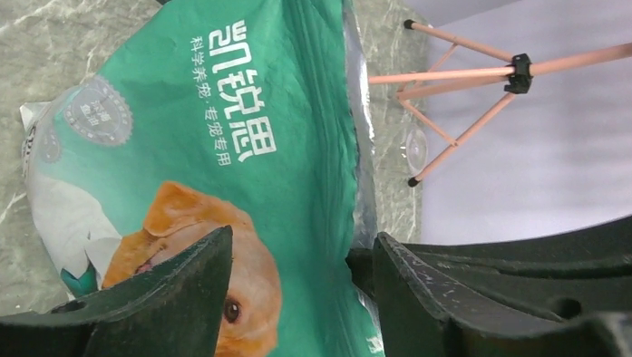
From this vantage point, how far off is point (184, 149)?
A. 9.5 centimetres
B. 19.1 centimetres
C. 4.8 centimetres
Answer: B
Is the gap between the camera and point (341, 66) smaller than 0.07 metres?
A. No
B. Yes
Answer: A
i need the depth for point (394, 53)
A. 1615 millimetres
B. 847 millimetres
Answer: B
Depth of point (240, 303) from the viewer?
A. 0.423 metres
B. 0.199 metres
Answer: B
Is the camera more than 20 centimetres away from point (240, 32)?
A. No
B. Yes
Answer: A
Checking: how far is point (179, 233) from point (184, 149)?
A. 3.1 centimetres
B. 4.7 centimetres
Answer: B
